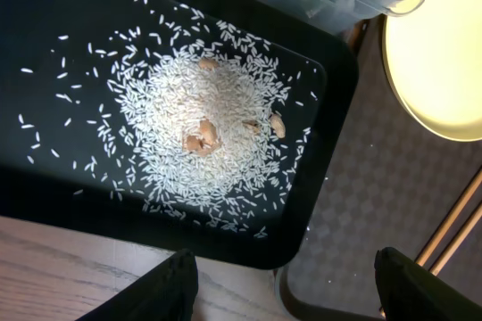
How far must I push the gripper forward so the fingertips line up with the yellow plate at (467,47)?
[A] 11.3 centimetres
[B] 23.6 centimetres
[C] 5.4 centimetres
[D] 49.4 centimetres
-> [B]
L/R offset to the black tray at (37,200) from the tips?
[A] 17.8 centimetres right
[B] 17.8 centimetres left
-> [B]
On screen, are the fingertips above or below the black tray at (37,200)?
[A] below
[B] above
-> [A]
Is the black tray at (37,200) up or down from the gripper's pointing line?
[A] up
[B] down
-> [B]
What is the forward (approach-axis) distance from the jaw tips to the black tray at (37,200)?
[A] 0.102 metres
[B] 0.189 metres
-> [A]
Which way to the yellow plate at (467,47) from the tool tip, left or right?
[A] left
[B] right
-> [B]
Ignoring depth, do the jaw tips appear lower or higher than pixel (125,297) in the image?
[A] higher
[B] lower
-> [A]
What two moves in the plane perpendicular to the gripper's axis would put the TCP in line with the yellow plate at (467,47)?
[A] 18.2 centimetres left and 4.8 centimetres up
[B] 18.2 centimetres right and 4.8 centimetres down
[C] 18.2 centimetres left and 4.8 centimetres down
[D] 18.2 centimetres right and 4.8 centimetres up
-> [D]
